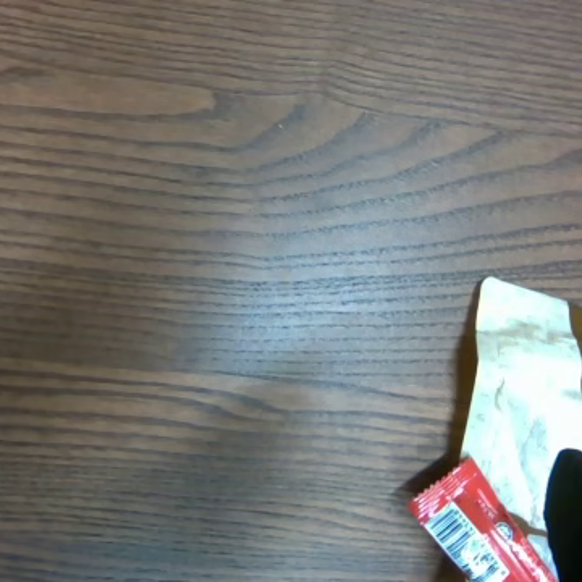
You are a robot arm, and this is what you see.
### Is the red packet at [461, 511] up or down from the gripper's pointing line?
down

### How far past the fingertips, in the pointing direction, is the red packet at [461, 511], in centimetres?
8.1 cm

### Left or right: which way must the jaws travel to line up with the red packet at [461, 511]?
right

